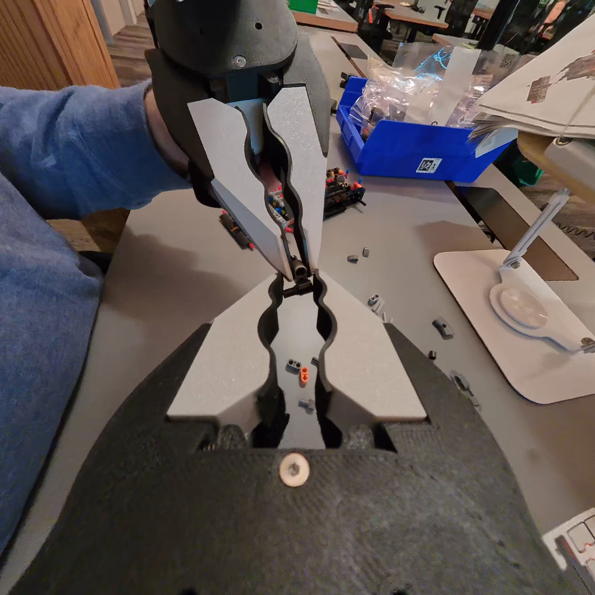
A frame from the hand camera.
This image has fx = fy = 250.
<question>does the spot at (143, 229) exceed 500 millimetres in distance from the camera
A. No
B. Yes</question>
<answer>A</answer>
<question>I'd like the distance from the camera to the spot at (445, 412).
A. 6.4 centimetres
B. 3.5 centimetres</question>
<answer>A</answer>
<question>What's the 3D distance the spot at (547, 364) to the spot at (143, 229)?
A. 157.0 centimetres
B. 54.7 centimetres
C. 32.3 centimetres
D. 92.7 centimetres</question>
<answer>B</answer>
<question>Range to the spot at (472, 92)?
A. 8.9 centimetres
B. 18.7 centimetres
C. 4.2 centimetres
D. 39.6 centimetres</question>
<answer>D</answer>
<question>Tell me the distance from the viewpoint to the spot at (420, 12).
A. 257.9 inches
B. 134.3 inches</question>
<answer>B</answer>
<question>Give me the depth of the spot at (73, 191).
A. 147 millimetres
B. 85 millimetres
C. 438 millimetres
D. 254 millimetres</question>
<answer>D</answer>
